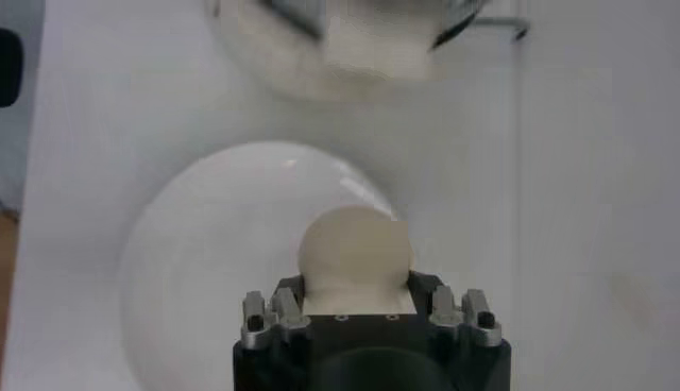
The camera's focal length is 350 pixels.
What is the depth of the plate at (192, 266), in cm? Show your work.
Real size ≈ 28.3 cm
Opposite edges: (130, 363), (321, 153)
Apparent size = √((321 − 130)² + (363 − 153)²) = 284 px
Distance from the camera = focal length × real size ÷ apparent size = 350 × 28.3 ÷ 284 = 34.9 cm
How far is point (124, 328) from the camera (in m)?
0.331
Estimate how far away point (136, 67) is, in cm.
36.5
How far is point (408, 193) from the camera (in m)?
0.456
